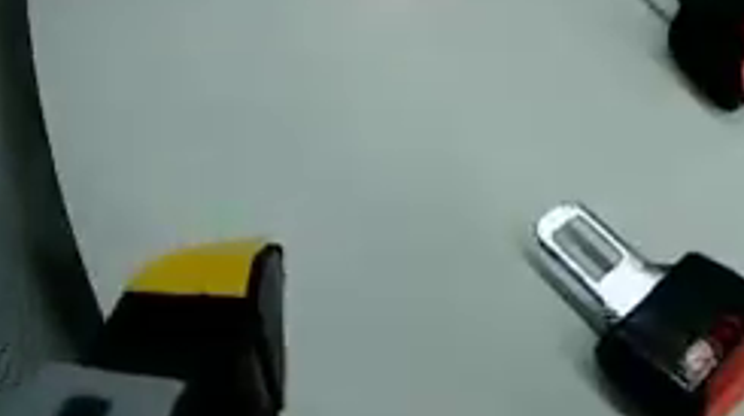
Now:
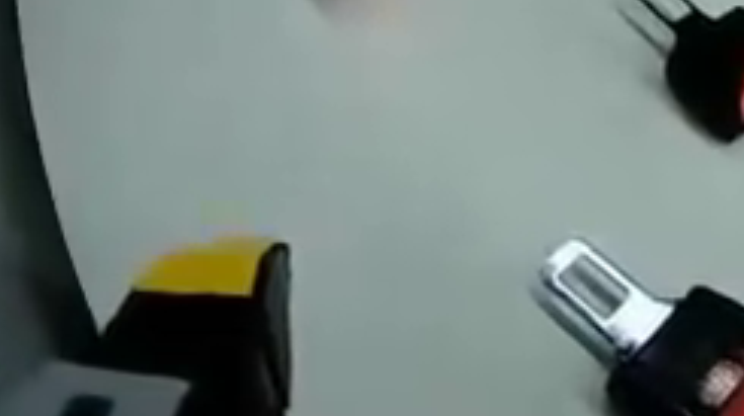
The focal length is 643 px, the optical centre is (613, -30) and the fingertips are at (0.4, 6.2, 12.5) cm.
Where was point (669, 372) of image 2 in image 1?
[660, 337]
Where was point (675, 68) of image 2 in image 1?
[678, 36]
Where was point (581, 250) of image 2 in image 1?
[576, 212]
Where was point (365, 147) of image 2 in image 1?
[366, 106]
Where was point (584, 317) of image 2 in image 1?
[576, 279]
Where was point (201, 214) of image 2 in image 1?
[201, 175]
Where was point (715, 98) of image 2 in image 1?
[717, 67]
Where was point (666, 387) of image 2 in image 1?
[656, 351]
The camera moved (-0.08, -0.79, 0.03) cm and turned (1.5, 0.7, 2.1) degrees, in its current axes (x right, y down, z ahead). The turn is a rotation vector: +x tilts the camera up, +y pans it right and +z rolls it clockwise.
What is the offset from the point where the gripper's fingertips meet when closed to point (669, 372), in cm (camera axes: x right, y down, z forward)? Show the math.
Same point in image 1: (660, 337)
Lens distortion: too large to triangulate
Depth ≈ 16.1 cm
Right of the camera ≈ 1.6 cm
Down from the camera ≈ 11.8 cm
From the fingertips = (right, down, depth) − fingertips = (1.6, 11.8, 16.1) − (0.4, 6.2, 12.5) = (1.2, 5.6, 3.6) cm
Between the fingers? no
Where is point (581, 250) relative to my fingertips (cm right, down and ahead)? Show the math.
Same point in image 1: (576, 212)
Lens distortion: too large to triangulate
Depth ≈ 21.2 cm
Right of the camera ≈ -1.1 cm
Down from the camera ≈ 9.9 cm
From the fingertips = (right, down, depth) − fingertips = (-1.1, 9.9, 21.2) − (0.4, 6.2, 12.5) = (-1.5, 3.7, 8.7) cm
Between the fingers? no
